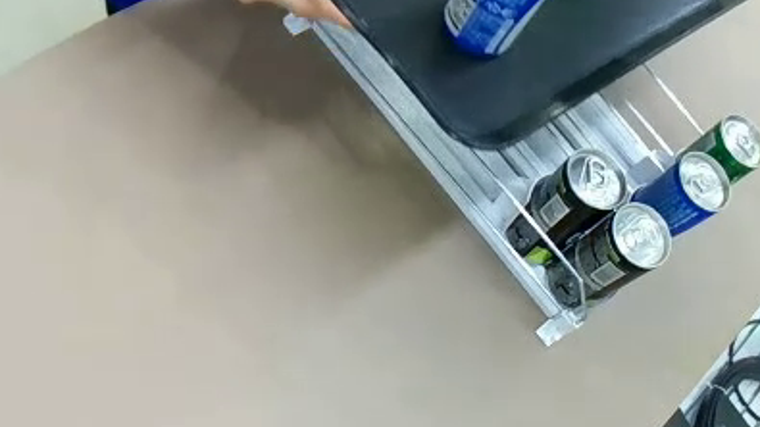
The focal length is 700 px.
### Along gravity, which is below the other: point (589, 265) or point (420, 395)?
point (420, 395)

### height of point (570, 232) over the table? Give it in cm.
8.6

